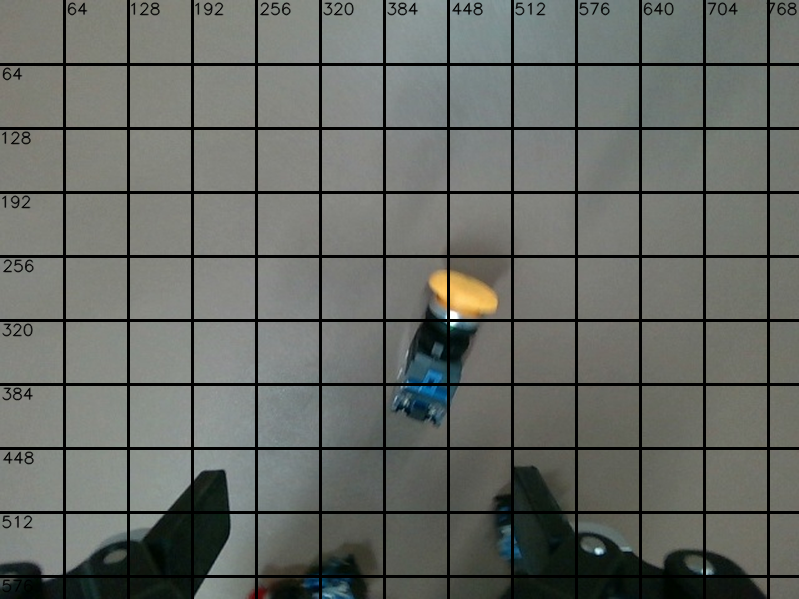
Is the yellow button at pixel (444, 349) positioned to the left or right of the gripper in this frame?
right

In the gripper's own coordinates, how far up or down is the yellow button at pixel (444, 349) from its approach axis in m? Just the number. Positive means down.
-0.023

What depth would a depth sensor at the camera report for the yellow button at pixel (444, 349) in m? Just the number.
0.257

